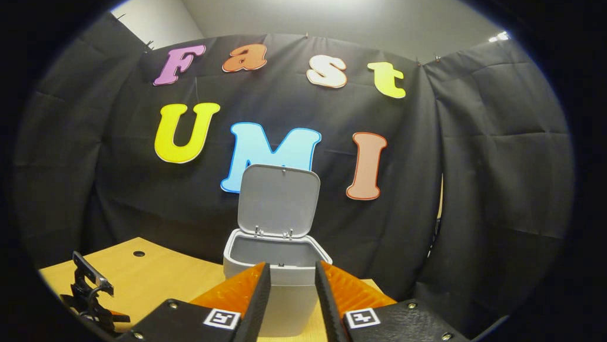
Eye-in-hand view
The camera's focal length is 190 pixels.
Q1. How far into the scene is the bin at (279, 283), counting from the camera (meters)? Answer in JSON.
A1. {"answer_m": 0.253}

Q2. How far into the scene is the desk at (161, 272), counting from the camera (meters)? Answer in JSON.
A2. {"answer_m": 0.431}

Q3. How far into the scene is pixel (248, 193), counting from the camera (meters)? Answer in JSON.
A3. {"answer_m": 0.428}

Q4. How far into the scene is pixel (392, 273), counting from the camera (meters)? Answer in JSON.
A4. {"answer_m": 0.677}

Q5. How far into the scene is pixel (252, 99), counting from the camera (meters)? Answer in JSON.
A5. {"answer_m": 0.699}

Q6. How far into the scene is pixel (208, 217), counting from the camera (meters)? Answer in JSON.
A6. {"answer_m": 0.652}

